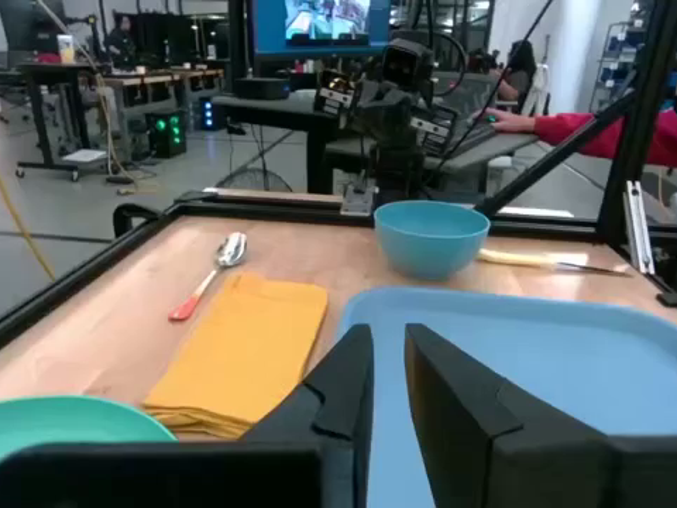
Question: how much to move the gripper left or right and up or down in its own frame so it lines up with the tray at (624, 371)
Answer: right by 10.4 in, down by 7.8 in

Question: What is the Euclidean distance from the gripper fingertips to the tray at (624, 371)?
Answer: 17.1 in

